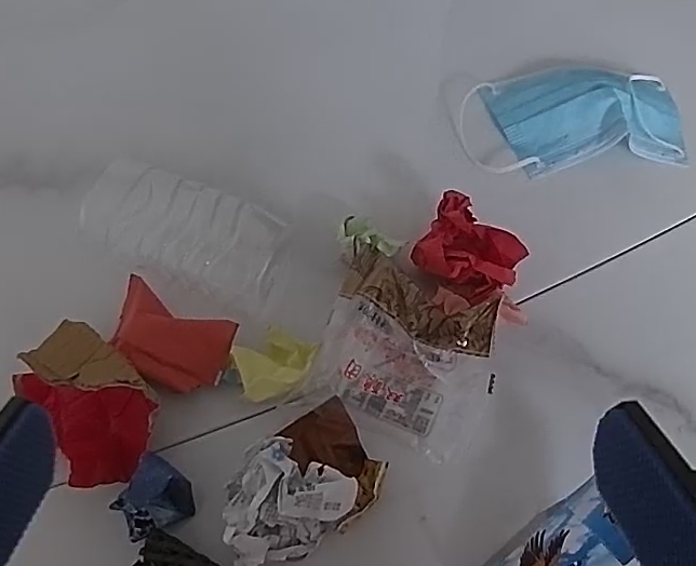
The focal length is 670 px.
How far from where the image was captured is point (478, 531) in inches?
13.43

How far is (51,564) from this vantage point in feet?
1.055

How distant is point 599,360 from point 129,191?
326mm

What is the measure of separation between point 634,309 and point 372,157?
205mm

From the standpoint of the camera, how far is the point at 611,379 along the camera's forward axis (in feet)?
1.254

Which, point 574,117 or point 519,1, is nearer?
point 574,117

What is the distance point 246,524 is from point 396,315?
0.136 metres

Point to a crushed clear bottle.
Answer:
(190, 231)

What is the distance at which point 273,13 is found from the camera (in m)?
0.517

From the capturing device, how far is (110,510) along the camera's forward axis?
339mm

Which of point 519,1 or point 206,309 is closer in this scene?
point 206,309

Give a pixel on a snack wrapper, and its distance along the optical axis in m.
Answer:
[401, 361], 0.358 m

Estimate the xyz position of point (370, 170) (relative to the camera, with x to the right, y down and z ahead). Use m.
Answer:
(0.015, -0.076, 0.446)

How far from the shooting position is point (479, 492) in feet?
1.152

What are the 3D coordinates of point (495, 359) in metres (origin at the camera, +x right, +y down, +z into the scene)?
(0.087, 0.046, 0.387)

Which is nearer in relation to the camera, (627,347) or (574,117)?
(627,347)

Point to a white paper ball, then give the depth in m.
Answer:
[282, 496], 0.301 m

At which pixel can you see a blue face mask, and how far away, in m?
(574, 118), 0.447 m

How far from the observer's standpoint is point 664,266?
41.8 centimetres

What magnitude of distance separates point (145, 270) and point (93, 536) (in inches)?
6.61

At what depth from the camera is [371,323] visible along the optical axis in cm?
35.9
